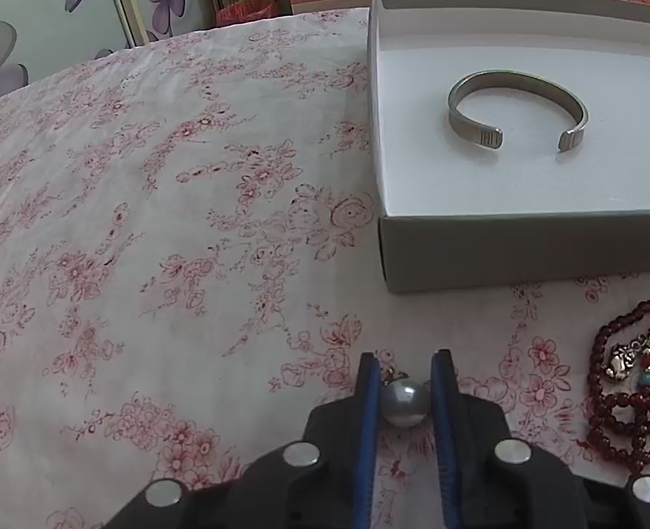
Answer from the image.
> What's the range from the camera to the spot at (470, 279)?
It's 13.5 cm away.
> What's the range from the camera to the grey shallow box near (643, 251)?
It's 11.9 cm away.
> What's the range from the camera to the wide silver cuff near (518, 108)?
It's 19.6 cm away.
> What's the range from the camera to the grey pearl near (404, 405)?
It's 11.3 cm away.
> What's the range from the camera to the spot at (449, 11)?
It's 24.6 cm away.
> What's the range from the camera to the spot at (535, 227)?
It's 11.4 cm away.
